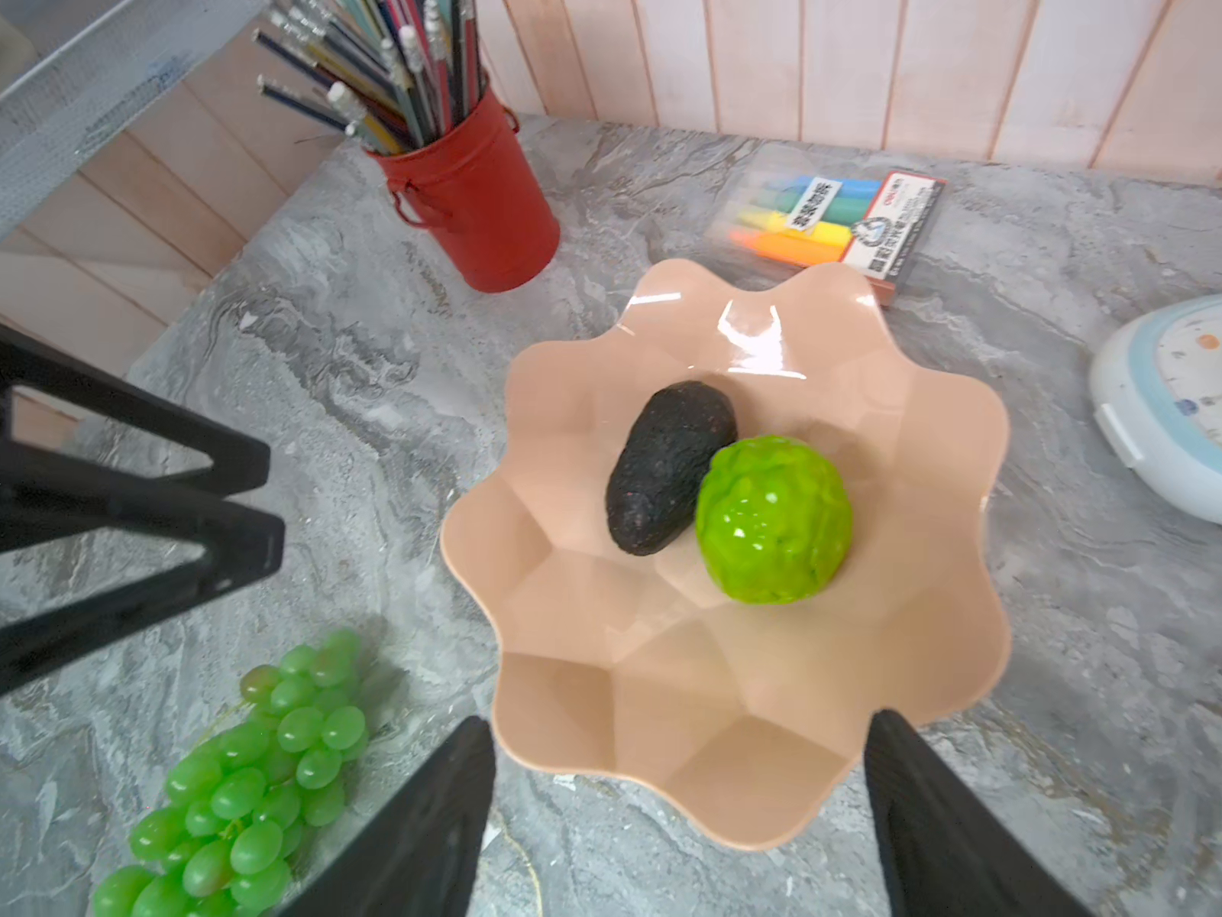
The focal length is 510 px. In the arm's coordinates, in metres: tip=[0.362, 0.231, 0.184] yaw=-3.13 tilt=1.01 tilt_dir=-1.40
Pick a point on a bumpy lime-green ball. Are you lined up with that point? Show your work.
Bumpy lime-green ball: at (772, 523)
Where the gripper would land, going straight down: (744, 752)
Gap right in the picture ≈ 0.020 m
Gap up in the picture ≈ 0.074 m
Picture right, in the arm's axes = (cos(yaw), sin(yaw)) = (cos(-3.13), sin(-3.13)) = (-1.000, -0.012)
Picture up, in the arm's axes = (-sin(yaw), cos(yaw)) = (0.012, -1.000)
Move = gap right * picture right + gap up * picture up = 0.020 * (-1.000, -0.012) + 0.074 * (0.012, -1.000) = (-0.019, -0.074) m
New position = tip + move = (0.362, 0.231) + (-0.019, -0.074) = (0.343, 0.157) m
Distance to move = sqrt((-0.019)^2 + (-0.074)^2) = 0.076 m
Lined up (within 0.02 m)? 0.076 >= 0.02, so no
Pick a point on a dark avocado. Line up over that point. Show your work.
Dark avocado: at (686, 422)
Where the gripper would land, going straight down: (744, 752)
Gap right in the picture ≈ -0.016 m
Gap up in the picture ≈ 0.132 m
Picture right, in the arm's axes = (cos(yaw), sin(yaw)) = (cos(-3.13), sin(-3.13)) = (-1.000, -0.012)
Picture up, in the arm's axes = (-sin(yaw), cos(yaw)) = (0.012, -1.000)
Move = gap right * picture right + gap up * picture up = -0.016 * (-1.000, -0.012) + 0.132 * (0.012, -1.000) = (0.018, -0.132) m
New position = tip + move = (0.362, 0.231) + (0.018, -0.132) = (0.380, 0.099) m
Distance to move = sqrt(0.018^2 + (-0.132)^2) = 0.133 m
Lined up before moving (within 0.02 m)? 0.133 >= 0.02, so no
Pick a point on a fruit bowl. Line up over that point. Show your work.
Fruit bowl: at (665, 685)
Where the gripper would land, going straight down: (744, 752)
Gap right in the picture ≈ -0.037 m
Gap up in the picture ≈ 0.025 m
Picture right, in the arm's axes = (cos(yaw), sin(yaw)) = (cos(-3.13), sin(-3.13)) = (-1.000, -0.012)
Picture up, in the arm's axes = (-sin(yaw), cos(yaw)) = (0.012, -1.000)
Move = gap right * picture right + gap up * picture up = -0.037 * (-1.000, -0.012) + 0.025 * (0.012, -1.000) = (0.037, -0.025) m
New position = tip + move = (0.362, 0.231) + (0.037, -0.025) = (0.399, 0.206) m
Distance to move = sqrt(0.037^2 + (-0.025)^2) = 0.045 m
Lined up before moving (within 0.02 m)? 0.045 >= 0.02, so no
